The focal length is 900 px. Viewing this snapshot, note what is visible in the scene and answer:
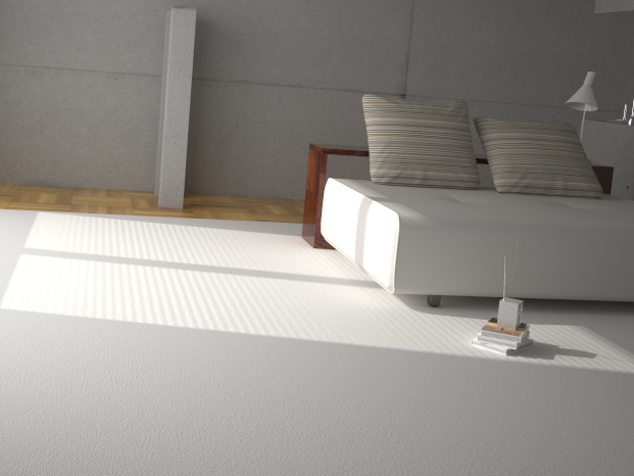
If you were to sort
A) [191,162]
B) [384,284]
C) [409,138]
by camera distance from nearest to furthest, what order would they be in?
[384,284], [409,138], [191,162]

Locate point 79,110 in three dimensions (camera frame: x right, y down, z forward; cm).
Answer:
(-220, -117, 817)

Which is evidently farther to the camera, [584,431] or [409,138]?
[409,138]

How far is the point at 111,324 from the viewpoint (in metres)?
4.19

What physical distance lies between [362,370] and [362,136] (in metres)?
5.20

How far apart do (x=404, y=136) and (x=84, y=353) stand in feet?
10.3

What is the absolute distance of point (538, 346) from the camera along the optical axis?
4504mm

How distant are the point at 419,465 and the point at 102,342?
1576mm

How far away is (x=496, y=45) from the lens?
8.99 m

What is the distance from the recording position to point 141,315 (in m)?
4.38

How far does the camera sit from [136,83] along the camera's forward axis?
824 cm

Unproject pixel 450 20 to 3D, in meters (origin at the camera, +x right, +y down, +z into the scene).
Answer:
(1.31, -2.13, 8.83)

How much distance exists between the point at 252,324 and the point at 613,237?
215cm

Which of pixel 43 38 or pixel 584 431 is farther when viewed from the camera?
pixel 43 38

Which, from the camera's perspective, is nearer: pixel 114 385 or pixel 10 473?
pixel 10 473

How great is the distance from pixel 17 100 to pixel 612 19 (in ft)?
19.4

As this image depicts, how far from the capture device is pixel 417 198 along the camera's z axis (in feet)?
18.3

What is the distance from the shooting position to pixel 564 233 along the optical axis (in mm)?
5090

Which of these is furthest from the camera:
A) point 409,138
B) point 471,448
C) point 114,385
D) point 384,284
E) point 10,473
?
point 409,138

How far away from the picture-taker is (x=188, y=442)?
118 inches

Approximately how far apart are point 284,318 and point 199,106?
4290 millimetres

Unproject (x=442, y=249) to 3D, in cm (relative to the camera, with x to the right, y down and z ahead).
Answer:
(67, 6, 493)

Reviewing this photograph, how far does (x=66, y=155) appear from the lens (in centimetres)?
822
